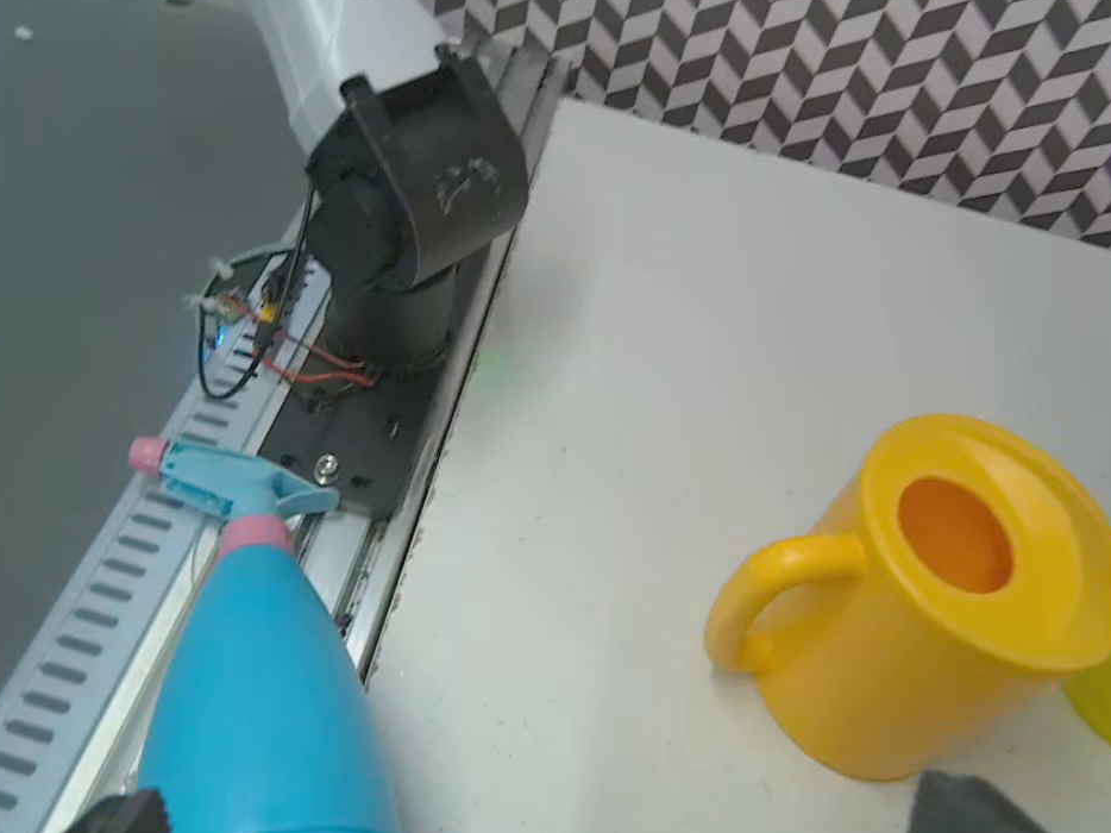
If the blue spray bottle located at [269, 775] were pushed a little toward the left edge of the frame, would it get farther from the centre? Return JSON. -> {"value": "yes"}
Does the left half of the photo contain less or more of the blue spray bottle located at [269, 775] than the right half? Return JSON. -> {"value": "more"}
